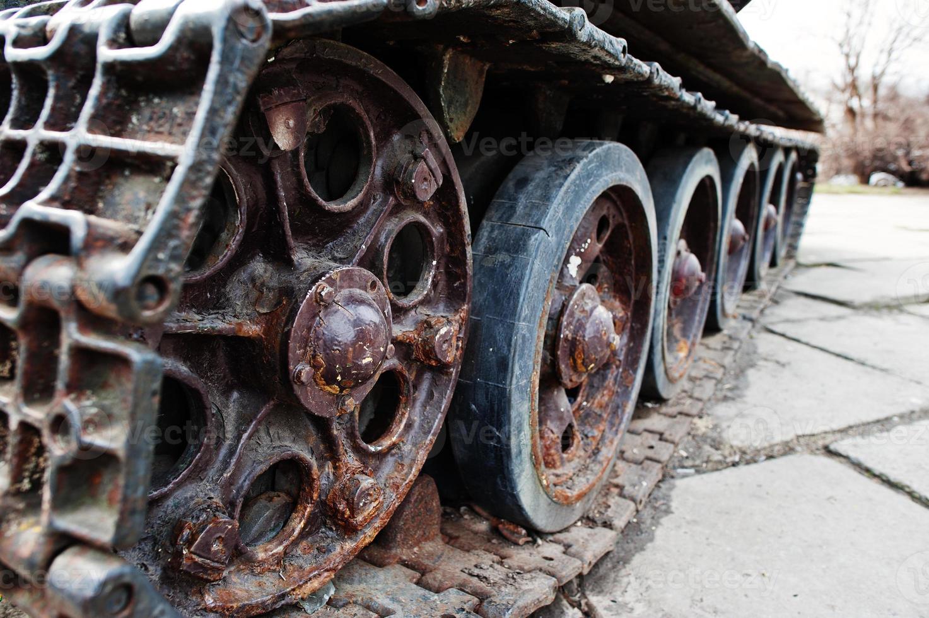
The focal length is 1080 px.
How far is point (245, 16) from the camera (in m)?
1.132
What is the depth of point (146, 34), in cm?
118.6
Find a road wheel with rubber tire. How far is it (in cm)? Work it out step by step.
Pixel: (555, 333)
Edges: (522, 523), (589, 141)
Size in the image = √((589 − 522)² + (523 − 141)²) = 388 px
True size ≈ 74.1 cm
Depth = focal length × true size ÷ size in the image = 1080 × 74.1 ÷ 388 = 206.3 cm
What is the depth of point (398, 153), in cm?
170.2
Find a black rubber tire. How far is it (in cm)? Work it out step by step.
Pixel: (521, 323)
Edges: (490, 509), (577, 141)
Size in the image = √((577 − 490)² + (509 − 141)²) = 378 px
True size ≈ 67.5 cm
Depth = focal length × true size ÷ size in the image = 1080 × 67.5 ÷ 378 = 192.9 cm
